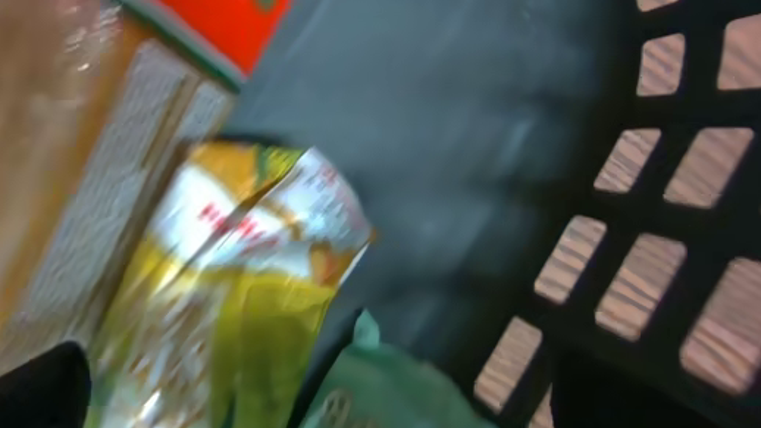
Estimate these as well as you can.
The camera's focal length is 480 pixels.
[request] Should the end effector go left or right so it's aligned with the green packet located at (431, 406)?
[reply] Right.
[request] Should the end effector go left or right so it's aligned with the yellow packet located at (237, 289)?
[reply] Left.
[request] Should the end effector go left or right so it's aligned with the red-and-tan pack located at (33, 156)?
[reply] Left.
[request] Should the end effector go left or right so it's aligned with the basket located at (664, 215)?
[reply] Right.
